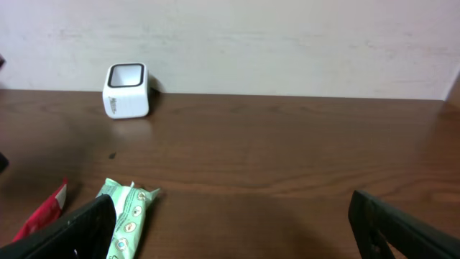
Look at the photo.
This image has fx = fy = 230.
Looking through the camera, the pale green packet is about 26 cm away.
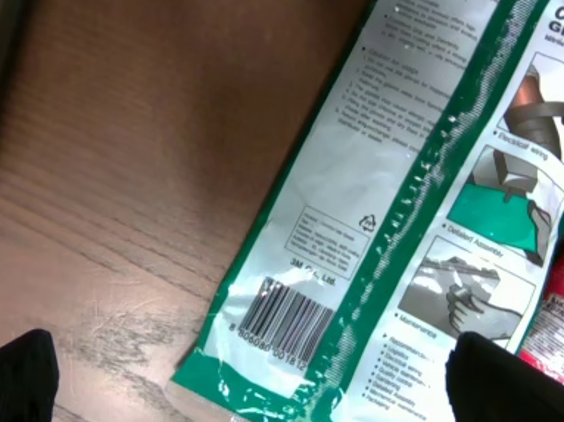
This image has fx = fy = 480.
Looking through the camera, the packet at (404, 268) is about 22 cm away.
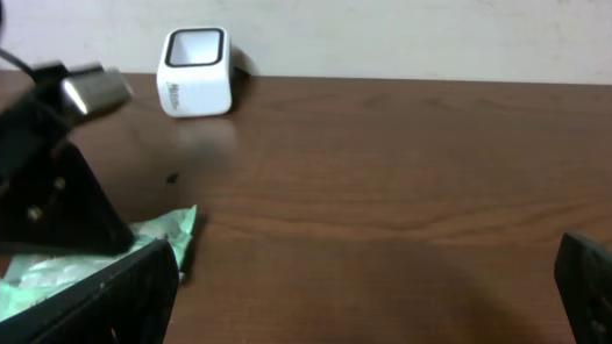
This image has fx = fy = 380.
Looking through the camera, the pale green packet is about 26 cm away.
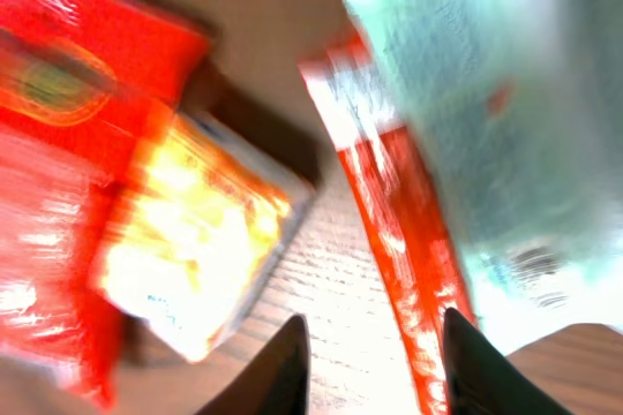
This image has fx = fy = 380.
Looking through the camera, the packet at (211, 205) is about 11 cm away.
